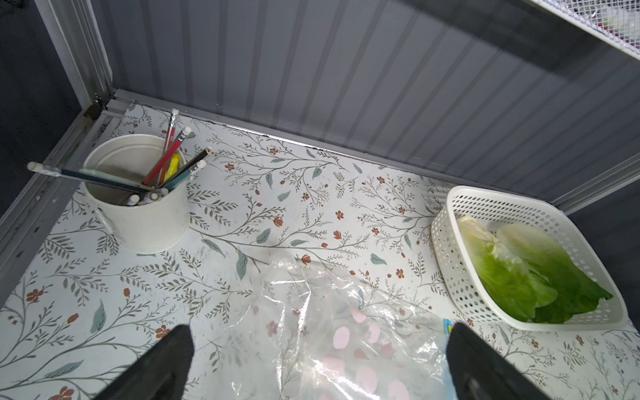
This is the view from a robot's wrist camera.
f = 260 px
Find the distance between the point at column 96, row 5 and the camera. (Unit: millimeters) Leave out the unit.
374
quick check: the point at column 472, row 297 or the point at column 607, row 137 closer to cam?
point at column 472, row 297
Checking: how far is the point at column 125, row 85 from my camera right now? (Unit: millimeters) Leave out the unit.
475
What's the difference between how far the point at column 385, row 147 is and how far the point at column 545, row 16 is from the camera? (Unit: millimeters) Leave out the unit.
215
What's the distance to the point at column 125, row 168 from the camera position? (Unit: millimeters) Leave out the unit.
312
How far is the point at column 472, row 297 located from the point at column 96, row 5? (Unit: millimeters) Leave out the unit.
708
